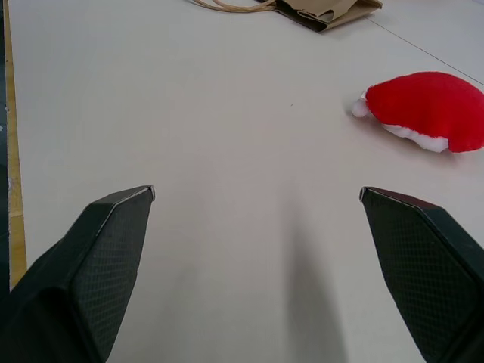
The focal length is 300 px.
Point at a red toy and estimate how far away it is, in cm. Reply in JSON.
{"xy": [434, 109], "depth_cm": 18.3}
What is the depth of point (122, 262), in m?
0.073
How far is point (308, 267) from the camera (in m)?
0.131
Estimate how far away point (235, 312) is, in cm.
11.5
